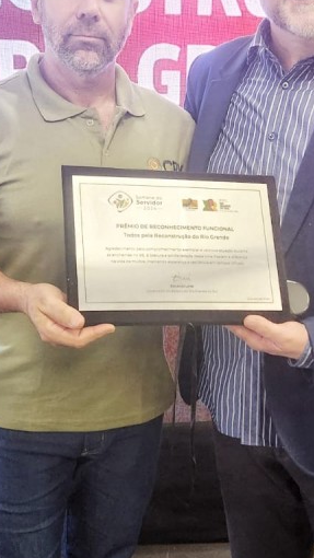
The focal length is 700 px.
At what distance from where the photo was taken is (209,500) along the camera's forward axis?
2765 millimetres

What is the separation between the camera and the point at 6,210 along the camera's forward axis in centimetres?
148

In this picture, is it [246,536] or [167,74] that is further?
[167,74]

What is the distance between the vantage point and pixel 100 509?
1672 mm

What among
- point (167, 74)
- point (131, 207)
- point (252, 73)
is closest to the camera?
point (131, 207)

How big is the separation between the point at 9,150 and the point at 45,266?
0.85 feet

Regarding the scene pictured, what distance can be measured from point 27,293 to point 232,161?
0.56m

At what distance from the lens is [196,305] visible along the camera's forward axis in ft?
4.42

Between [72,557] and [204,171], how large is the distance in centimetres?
96

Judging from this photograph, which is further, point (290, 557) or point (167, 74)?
point (167, 74)

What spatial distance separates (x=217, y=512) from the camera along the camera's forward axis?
2.78 metres

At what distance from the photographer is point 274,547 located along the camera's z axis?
172 centimetres

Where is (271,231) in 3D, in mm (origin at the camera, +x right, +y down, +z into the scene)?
(229, -97, 1399)

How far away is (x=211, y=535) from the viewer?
2.79 metres

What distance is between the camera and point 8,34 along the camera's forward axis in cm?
229

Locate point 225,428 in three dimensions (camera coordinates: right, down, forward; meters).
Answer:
(0.16, 0.33, 1.65)

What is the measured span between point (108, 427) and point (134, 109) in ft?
2.30

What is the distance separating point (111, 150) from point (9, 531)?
0.83 m

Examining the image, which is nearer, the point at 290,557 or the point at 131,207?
the point at 131,207

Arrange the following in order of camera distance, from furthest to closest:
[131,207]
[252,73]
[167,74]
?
[167,74]
[252,73]
[131,207]

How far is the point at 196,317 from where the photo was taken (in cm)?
134

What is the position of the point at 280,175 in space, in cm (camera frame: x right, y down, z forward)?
(27, -22, 150)

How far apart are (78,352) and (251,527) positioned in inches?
23.5
